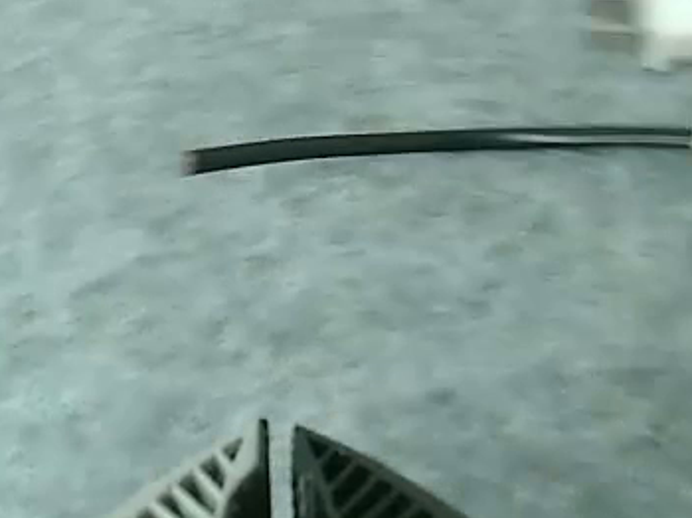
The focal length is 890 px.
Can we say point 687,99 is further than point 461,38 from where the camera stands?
No

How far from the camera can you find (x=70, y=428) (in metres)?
0.196

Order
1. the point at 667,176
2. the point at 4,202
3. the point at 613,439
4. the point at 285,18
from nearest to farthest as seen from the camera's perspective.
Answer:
the point at 613,439
the point at 667,176
the point at 4,202
the point at 285,18

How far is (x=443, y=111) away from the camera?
23.1cm

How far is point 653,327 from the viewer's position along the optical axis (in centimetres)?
18.8

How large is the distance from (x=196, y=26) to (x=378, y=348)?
4.75 inches

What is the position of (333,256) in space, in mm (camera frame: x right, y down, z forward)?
(-3, -1, 211)

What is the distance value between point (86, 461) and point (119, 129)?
0.095 m

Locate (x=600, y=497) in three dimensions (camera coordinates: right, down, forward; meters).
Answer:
(0.049, 0.046, 0.170)

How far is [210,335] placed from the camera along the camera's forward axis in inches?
8.02

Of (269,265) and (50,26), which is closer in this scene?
(269,265)

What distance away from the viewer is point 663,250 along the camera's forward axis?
0.650 ft

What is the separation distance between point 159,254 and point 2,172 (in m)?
0.056

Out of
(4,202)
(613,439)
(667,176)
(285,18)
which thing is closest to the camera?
(613,439)

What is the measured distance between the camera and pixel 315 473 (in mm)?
116

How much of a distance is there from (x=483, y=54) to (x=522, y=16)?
1.7 cm

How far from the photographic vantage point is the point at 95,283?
217 millimetres

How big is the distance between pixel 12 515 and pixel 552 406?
11.4 cm

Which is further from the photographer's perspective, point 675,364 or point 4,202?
point 4,202

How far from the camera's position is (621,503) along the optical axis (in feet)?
0.554

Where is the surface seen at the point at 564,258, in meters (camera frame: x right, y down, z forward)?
(0.049, 0.000, 0.201)

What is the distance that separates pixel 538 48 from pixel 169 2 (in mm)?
111

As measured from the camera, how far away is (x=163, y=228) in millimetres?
223
